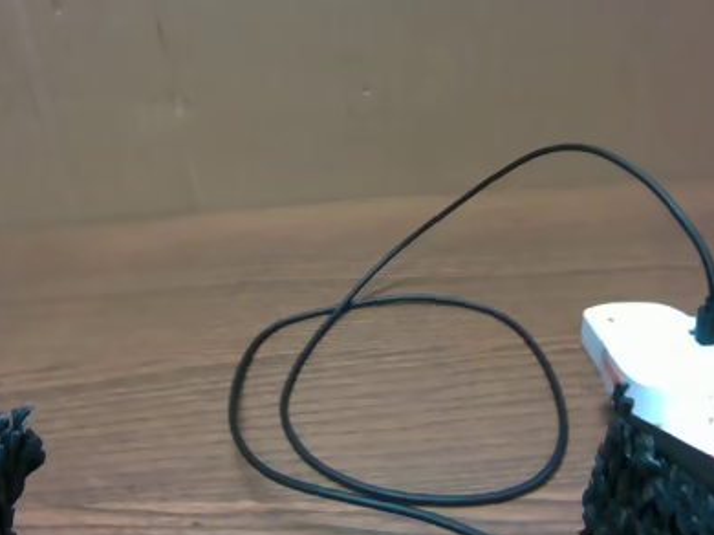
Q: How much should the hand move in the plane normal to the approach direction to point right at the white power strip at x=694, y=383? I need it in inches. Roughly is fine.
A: It's 7 inches to the right and 4 inches down.
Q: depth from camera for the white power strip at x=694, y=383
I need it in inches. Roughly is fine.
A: Roughly 11 inches.
